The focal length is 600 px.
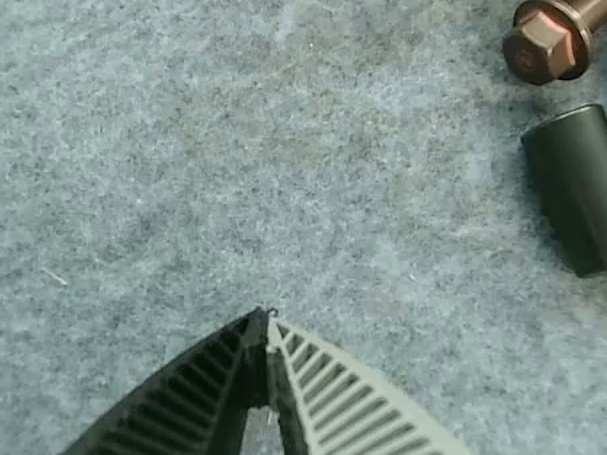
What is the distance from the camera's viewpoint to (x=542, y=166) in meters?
0.131

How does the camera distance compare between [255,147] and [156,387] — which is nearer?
[156,387]

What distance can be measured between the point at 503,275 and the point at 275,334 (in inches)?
2.15

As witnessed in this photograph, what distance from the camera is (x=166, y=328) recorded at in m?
0.139

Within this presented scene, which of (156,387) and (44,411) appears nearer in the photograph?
(156,387)

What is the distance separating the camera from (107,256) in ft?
0.463

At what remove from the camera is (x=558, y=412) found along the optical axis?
13.3 centimetres

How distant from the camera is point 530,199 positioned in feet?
0.457

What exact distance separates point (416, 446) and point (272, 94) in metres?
0.089

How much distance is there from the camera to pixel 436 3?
5.74 inches

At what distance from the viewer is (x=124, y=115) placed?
145 millimetres

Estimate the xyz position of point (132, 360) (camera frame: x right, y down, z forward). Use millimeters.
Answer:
(-39, 31, 138)

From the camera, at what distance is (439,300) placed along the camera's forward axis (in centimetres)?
13.7

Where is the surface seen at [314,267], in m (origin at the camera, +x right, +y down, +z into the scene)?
(0.002, 0.009, 0.139)

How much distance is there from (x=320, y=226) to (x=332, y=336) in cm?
2.6

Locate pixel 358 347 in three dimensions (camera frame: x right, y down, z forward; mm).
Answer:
(12, 27, 137)

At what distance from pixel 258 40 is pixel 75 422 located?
0.324 ft

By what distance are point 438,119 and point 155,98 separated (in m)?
0.068

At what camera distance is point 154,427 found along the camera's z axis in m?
0.091

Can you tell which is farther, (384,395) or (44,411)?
(44,411)

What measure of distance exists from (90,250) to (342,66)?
74mm
